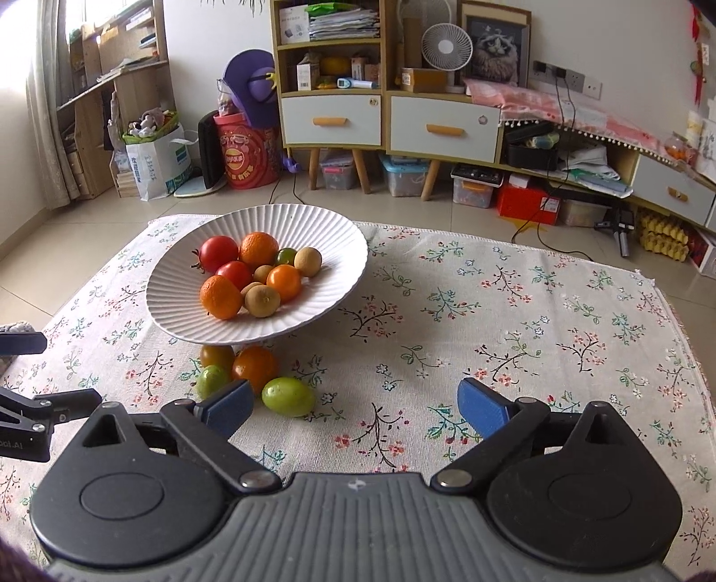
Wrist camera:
what's the gap in depth from the orange fruit near (254, 367) to the white ribbed bowl near (179, 309)
(in millimeters) -> 34 mm.
What is the distance between the camera and point (222, 313) (millimeters)? -> 243 mm.
closer one? the yellow-brown tomato near (216, 356) / the red bucket near (244, 152) -> The yellow-brown tomato.
Of point (391, 547) and point (364, 87), which one is farther from the camera? -> Point (364, 87).
Which has the lower depth value, point (298, 84) or point (640, 285)? -> Point (640, 285).
